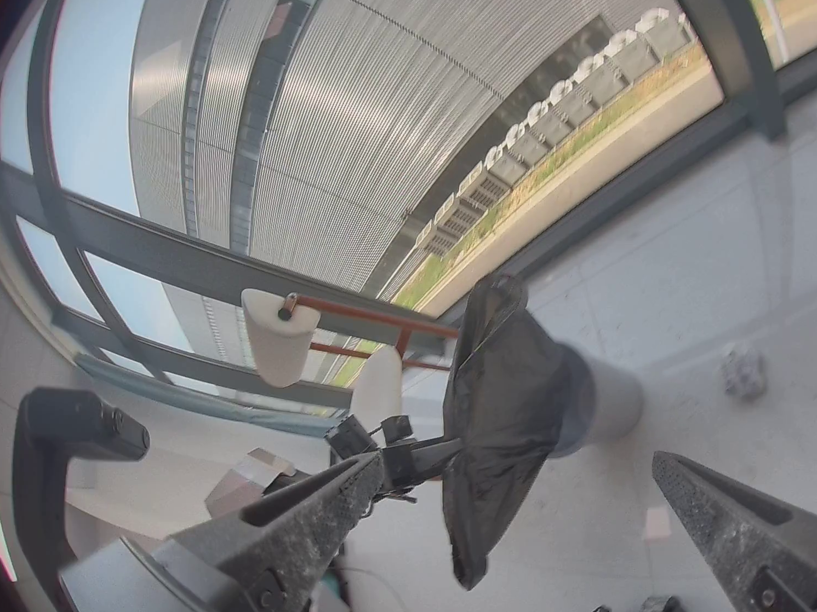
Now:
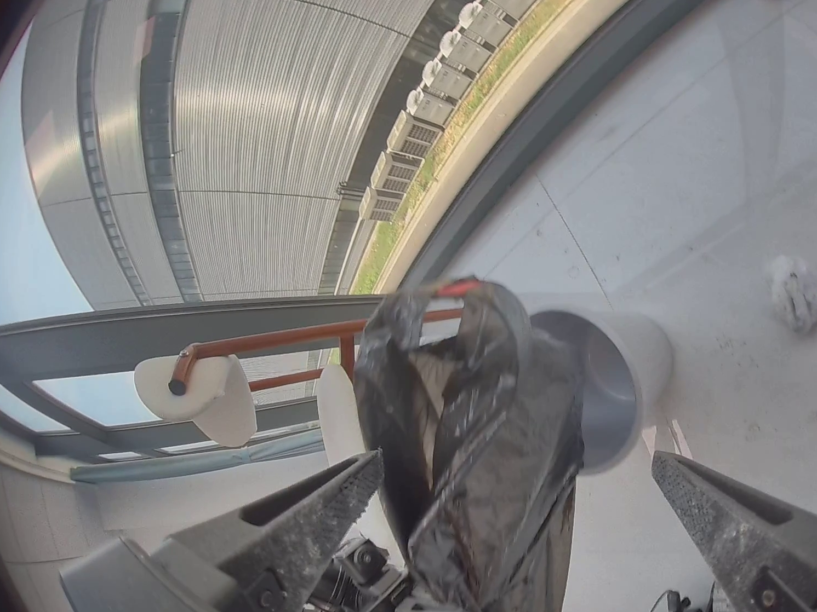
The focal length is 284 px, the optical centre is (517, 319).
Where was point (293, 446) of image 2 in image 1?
[293, 423]
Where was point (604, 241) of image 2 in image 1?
[612, 312]
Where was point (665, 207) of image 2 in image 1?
[659, 296]
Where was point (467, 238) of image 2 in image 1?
hidden
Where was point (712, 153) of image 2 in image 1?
[700, 262]
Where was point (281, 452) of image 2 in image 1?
[280, 425]
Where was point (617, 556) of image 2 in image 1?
[563, 578]
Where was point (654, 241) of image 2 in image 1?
[646, 318]
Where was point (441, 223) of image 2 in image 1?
[496, 271]
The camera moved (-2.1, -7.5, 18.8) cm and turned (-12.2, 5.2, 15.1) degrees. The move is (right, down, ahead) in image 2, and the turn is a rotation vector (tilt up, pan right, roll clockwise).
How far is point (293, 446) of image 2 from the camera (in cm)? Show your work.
Match in image 1: (293, 423)
Lens distortion: too large to triangulate
Depth ≈ 216.6 cm
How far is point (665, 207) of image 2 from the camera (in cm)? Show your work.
Match in image 1: (659, 296)
Lens distortion: too large to triangulate
Depth ≈ 45.0 cm
